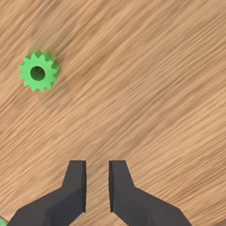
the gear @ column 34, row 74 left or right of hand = Left
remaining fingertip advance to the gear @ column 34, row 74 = 3 inches
